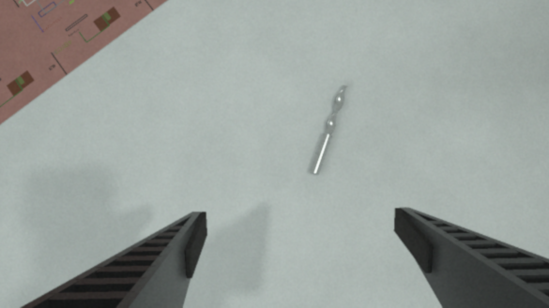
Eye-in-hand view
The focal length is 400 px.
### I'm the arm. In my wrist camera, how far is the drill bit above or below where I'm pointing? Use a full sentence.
The TCP, moving up or down in the tool frame to center on the drill bit, needs to go 5 mm up.

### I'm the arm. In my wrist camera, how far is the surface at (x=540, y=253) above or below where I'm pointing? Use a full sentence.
The TCP, moving up or down in the tool frame to center on the surface at (x=540, y=253), needs to go 71 mm down.

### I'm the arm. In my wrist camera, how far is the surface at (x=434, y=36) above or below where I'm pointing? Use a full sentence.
The TCP, moving up or down in the tool frame to center on the surface at (x=434, y=36), needs to go 73 mm up.

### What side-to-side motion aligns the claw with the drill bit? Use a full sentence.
I need to move sideways to line up with the drill bit, and the move is 31 mm to the right.

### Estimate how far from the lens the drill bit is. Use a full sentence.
Looking through the camera, the drill bit is about 282 mm away.

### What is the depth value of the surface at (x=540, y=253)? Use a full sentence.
The surface at (x=540, y=253) is at a depth of 268 mm.

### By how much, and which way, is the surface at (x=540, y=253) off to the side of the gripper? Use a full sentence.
The horizontal offset in the image from the tool tip to the surface at (x=540, y=253) is 170 mm to the right.

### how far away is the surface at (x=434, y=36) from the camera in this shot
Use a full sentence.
Along the camera's viewing axis, the surface at (x=434, y=36) is 294 mm out.

